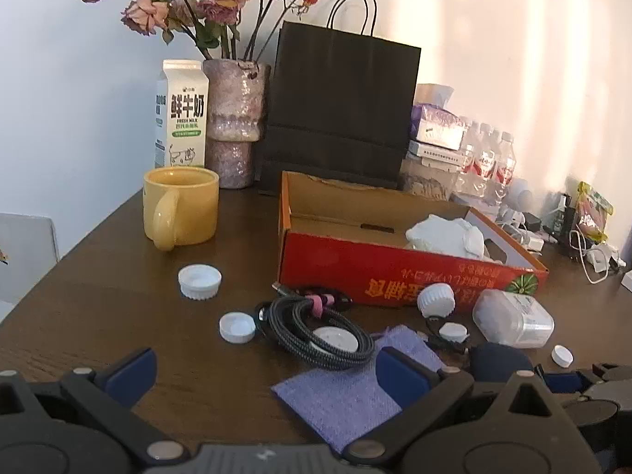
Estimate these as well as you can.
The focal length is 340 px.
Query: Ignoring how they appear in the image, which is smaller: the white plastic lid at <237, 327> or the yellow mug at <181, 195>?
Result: the white plastic lid
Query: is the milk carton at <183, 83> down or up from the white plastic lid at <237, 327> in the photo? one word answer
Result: up
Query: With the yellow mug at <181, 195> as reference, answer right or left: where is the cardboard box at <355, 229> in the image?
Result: right
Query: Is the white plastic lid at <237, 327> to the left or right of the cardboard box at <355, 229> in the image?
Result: left
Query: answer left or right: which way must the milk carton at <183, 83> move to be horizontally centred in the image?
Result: right
